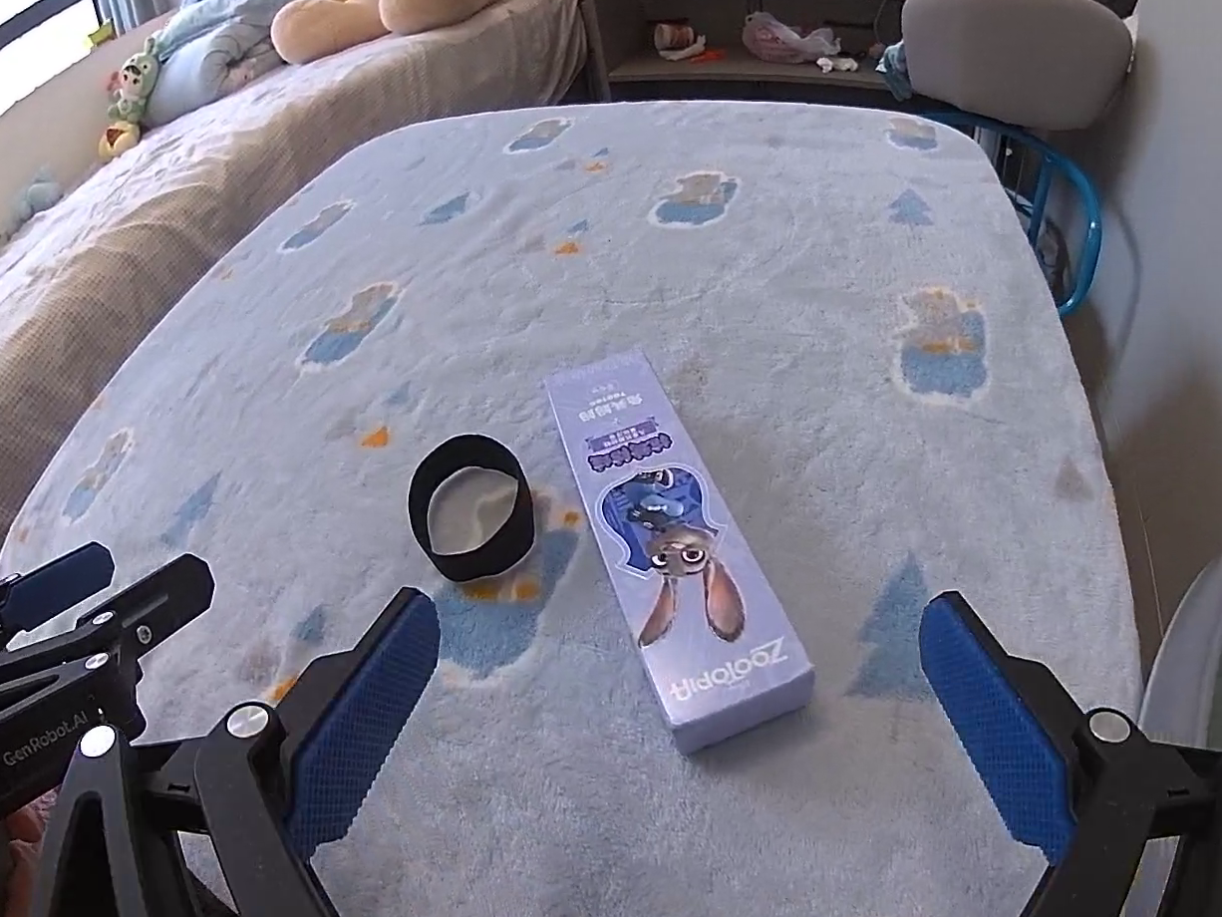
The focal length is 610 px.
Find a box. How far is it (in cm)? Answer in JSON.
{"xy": [710, 628], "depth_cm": 16.5}
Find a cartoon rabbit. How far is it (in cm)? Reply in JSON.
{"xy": [682, 551], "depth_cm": 18.3}
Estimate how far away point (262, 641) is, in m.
0.198
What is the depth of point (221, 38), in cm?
103.5
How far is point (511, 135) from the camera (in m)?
0.542
